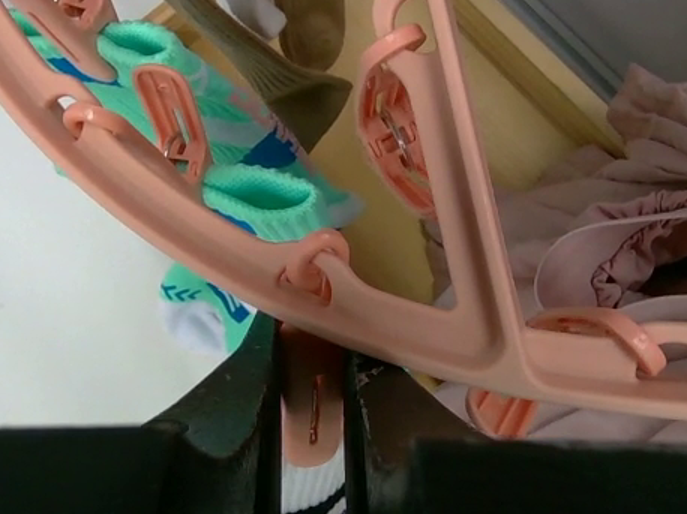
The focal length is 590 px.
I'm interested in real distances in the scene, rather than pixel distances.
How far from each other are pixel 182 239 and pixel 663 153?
22.0 cm

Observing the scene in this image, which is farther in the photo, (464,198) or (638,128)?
(638,128)

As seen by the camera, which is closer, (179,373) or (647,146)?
(647,146)

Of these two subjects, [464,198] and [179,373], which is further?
[179,373]

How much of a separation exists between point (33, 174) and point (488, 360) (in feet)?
1.83

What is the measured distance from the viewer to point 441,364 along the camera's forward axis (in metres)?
0.11

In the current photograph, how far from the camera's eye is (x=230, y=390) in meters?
0.09

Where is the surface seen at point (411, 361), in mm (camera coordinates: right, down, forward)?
(12, 18, 104)

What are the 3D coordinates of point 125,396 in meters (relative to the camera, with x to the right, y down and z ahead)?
(-0.185, 0.118, 0.496)

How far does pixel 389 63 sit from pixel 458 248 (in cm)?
3.6

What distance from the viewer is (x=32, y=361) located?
514mm

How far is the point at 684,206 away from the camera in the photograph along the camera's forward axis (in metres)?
0.25

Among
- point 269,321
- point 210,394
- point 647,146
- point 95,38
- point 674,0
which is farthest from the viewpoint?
point 674,0

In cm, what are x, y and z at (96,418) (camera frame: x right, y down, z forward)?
(-20.9, 13.7, 49.6)

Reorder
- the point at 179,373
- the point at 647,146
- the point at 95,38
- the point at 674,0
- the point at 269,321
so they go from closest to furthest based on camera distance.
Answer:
the point at 269,321 → the point at 95,38 → the point at 647,146 → the point at 674,0 → the point at 179,373

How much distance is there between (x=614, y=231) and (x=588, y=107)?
0.647ft

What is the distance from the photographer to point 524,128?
478 millimetres

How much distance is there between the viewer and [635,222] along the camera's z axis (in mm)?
256

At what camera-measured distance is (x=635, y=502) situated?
0.107ft

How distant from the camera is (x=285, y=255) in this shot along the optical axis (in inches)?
4.53

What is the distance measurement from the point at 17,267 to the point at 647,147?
0.52 m

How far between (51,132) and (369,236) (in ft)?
1.20

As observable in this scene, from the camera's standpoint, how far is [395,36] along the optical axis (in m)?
0.11
